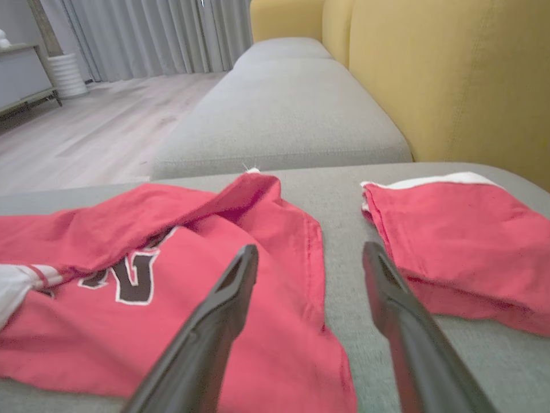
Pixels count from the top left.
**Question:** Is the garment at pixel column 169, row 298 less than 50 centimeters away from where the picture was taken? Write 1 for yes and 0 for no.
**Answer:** 1

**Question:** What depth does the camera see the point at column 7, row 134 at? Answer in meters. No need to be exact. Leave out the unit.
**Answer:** 2.13

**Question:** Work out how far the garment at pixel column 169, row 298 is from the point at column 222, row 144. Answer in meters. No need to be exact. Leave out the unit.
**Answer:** 0.44

